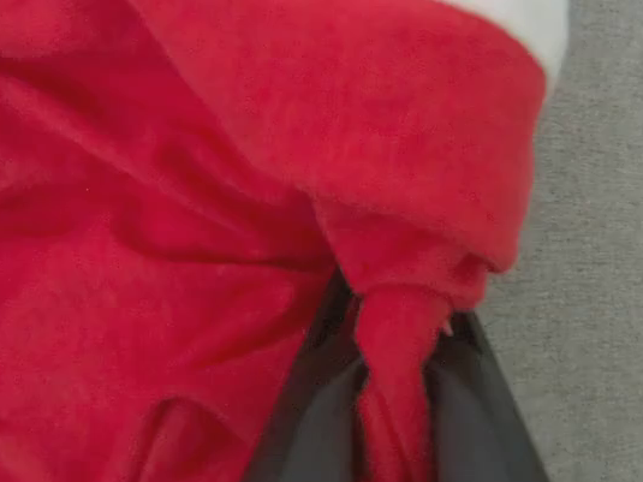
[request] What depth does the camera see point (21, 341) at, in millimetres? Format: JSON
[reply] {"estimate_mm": 122}
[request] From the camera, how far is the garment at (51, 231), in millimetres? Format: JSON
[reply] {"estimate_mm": 122}
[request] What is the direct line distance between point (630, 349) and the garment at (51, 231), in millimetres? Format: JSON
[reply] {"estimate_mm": 173}
